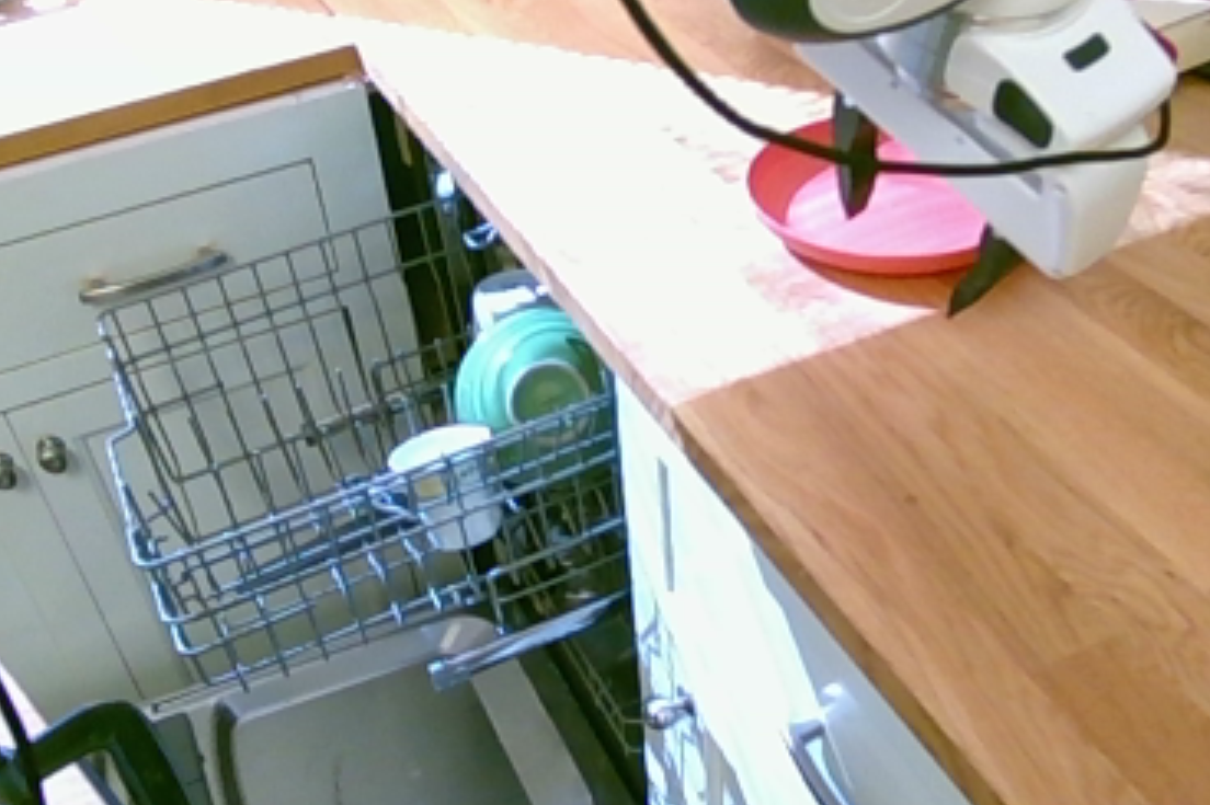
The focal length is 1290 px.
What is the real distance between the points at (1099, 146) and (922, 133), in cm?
10.2
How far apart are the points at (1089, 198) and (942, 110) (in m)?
0.09
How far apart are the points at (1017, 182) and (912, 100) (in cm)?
7.0
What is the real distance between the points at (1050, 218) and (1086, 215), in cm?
2.5
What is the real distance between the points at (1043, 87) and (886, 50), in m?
0.12
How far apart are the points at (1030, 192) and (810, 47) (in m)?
0.15
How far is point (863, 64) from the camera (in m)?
0.64
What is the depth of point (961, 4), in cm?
52.4
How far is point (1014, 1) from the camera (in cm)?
51.6
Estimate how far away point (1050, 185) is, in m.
0.57
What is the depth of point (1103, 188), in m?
0.55
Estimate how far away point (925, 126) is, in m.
0.62
